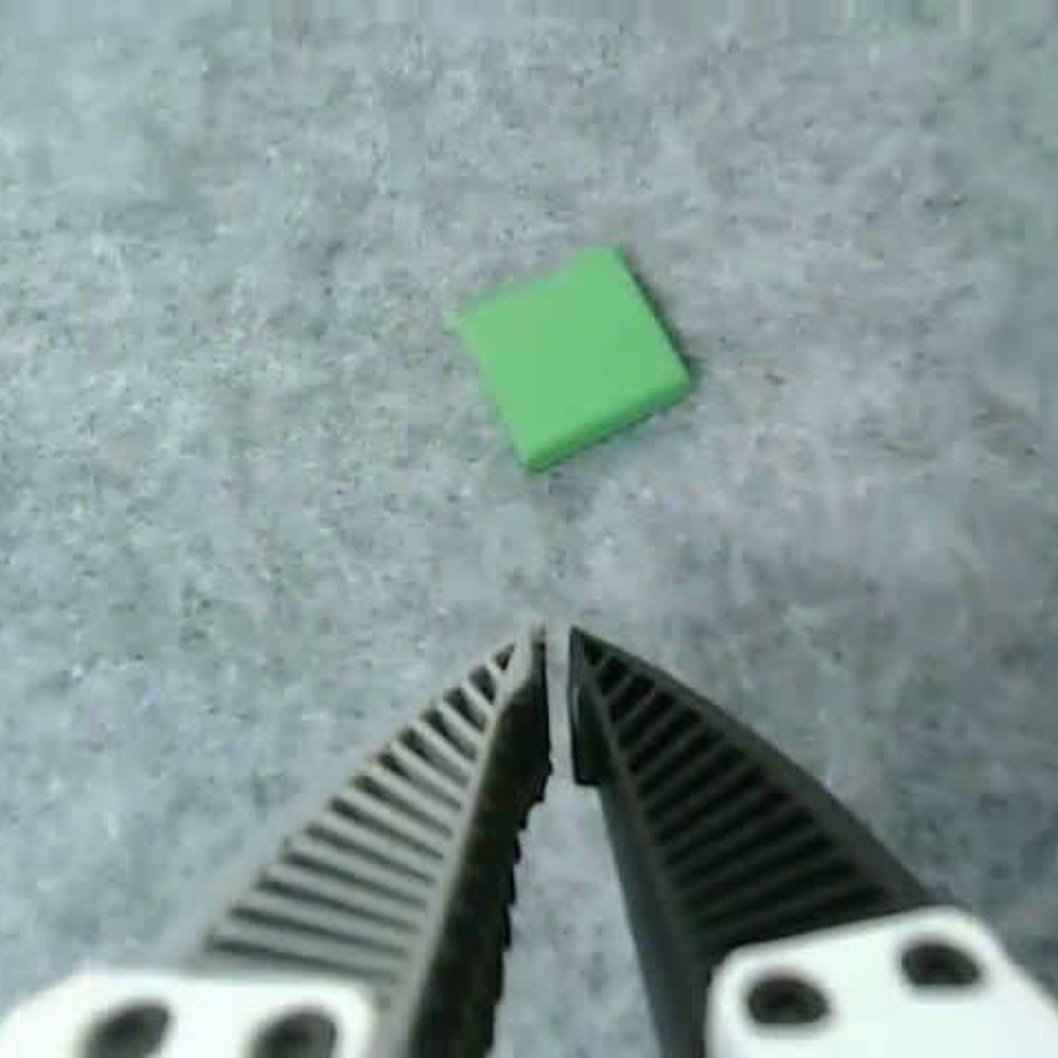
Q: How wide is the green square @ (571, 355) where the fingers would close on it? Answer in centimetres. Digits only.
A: 3.7
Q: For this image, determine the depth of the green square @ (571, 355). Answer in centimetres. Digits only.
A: 19.1
